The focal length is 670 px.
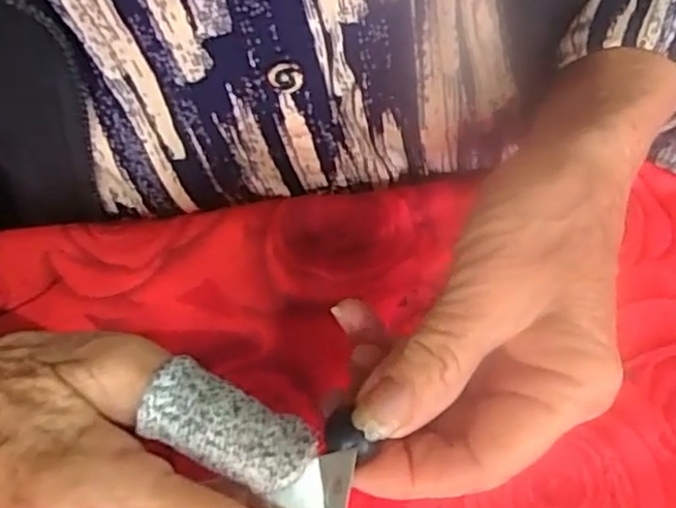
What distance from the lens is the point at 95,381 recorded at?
0.593ft

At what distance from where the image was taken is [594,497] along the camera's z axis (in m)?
0.241

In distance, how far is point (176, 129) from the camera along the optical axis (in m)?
0.250

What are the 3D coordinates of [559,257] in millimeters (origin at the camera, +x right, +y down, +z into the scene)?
(63, 1, 187)

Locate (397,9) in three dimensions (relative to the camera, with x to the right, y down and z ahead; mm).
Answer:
(20, -82, 223)

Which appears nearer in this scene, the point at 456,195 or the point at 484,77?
the point at 484,77

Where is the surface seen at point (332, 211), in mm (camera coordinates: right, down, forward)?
(-2, -18, 284)

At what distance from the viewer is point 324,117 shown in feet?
0.808

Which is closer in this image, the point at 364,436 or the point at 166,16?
the point at 364,436

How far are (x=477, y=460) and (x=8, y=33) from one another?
18.9cm

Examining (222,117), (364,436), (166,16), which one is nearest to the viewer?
(364,436)

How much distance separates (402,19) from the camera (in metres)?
0.226

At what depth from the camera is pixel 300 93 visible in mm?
235

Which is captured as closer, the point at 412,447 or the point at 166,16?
the point at 412,447

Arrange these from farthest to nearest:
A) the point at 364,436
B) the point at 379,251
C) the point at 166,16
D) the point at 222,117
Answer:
the point at 379,251 > the point at 222,117 > the point at 166,16 > the point at 364,436

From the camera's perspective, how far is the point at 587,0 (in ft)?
0.851

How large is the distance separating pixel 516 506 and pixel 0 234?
23.0 cm

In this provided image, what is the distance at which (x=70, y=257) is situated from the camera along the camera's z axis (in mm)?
283

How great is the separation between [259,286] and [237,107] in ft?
0.243

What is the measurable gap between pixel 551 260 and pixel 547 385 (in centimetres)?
3.5

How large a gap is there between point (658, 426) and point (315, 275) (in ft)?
0.476

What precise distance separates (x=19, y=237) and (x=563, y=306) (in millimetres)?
220

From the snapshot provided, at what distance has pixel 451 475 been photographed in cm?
18.2
